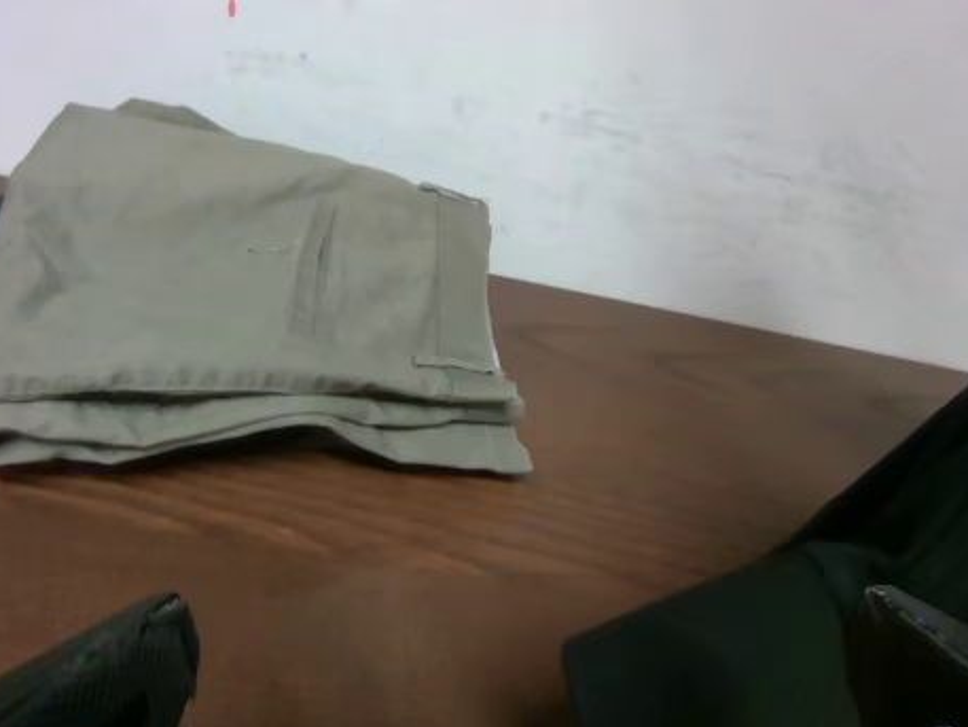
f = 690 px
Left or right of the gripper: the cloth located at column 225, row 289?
Left, judging by the image.

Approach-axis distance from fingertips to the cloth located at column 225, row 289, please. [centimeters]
Approx. 26.8 centimeters.

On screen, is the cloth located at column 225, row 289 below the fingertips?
No.

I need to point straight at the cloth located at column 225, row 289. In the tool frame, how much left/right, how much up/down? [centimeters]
Shift 15.4 centimeters left and 4.0 centimeters down.

